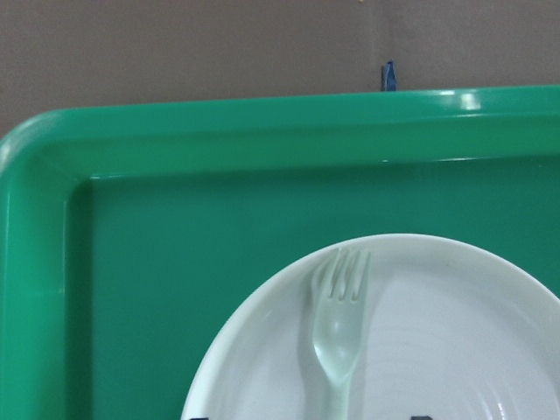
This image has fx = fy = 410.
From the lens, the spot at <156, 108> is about 17.2 cm away.
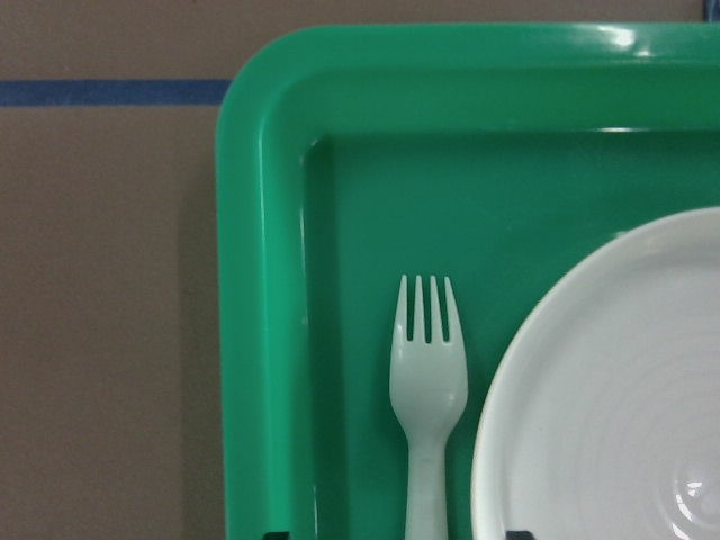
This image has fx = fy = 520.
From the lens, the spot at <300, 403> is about 17.7 cm away.
